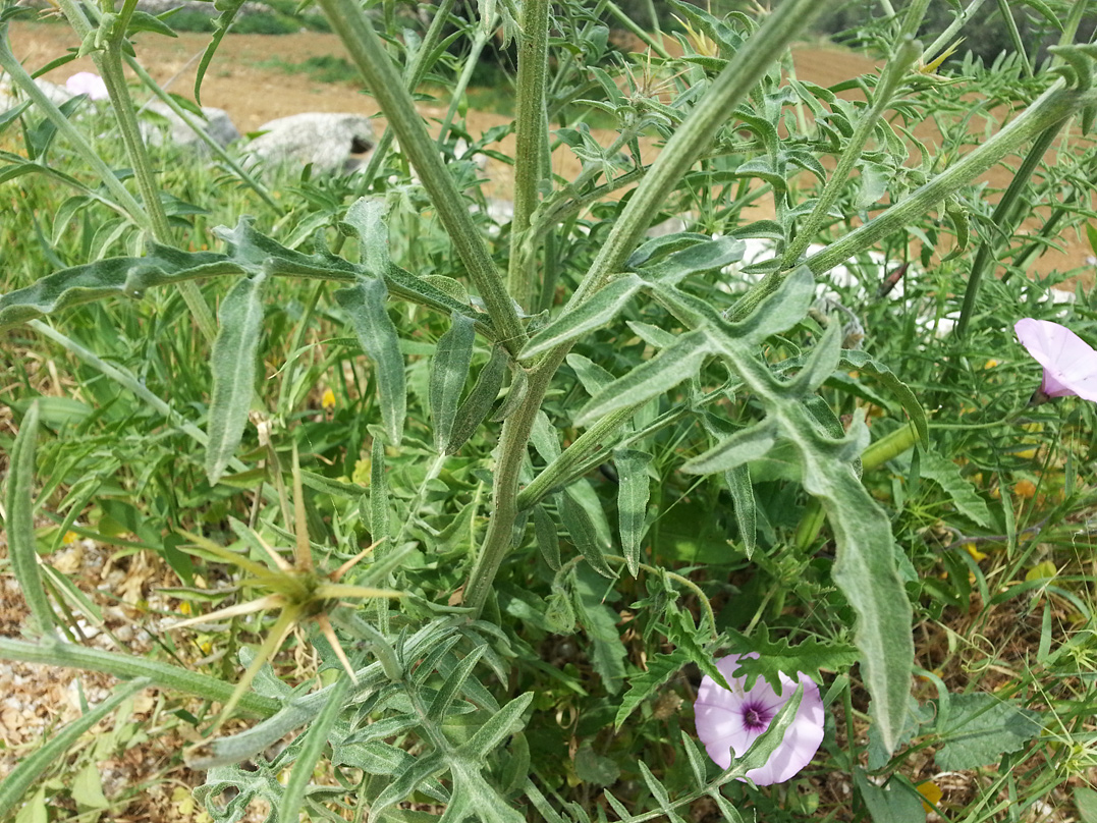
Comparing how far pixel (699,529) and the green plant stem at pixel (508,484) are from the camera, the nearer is the green plant stem at pixel (508,484).
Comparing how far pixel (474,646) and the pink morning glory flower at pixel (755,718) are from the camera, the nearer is pixel (474,646).
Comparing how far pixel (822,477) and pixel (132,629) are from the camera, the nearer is pixel (822,477).
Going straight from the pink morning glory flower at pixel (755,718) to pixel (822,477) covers 20.1cm.
